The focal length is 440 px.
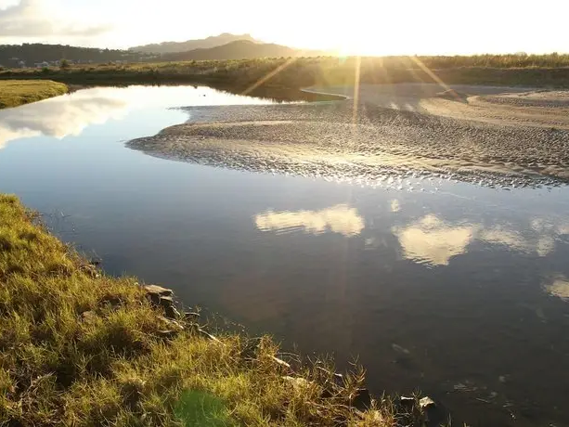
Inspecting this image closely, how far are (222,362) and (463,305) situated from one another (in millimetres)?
4966

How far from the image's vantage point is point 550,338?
755 cm

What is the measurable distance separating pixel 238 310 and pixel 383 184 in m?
9.62

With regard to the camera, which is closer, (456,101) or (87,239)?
(87,239)

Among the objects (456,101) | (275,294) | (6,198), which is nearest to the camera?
(275,294)

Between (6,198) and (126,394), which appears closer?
(126,394)

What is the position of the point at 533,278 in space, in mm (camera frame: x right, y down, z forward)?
(5388, 1397, 9568)

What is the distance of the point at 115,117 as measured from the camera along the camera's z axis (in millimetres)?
37999

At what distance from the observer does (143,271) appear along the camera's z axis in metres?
10.2

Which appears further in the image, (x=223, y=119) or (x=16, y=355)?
(x=223, y=119)

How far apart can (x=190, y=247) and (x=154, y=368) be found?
18.5 ft

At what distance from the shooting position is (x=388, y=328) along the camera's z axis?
7.88 m

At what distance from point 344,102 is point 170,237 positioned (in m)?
34.1

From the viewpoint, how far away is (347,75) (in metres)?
71.2

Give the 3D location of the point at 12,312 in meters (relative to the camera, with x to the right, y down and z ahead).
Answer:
(-4.50, 1.64, 7.37)

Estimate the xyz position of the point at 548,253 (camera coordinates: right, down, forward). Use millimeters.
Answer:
(6374, 976, 10678)

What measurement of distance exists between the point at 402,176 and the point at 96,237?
11102 mm

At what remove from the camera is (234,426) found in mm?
4859

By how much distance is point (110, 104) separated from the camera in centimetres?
4878

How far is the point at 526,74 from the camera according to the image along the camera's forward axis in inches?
2252

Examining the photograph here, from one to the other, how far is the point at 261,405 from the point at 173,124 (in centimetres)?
2887

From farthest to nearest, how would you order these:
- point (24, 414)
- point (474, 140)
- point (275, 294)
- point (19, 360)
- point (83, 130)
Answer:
1. point (83, 130)
2. point (474, 140)
3. point (275, 294)
4. point (19, 360)
5. point (24, 414)

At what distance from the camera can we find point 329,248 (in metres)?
11.2
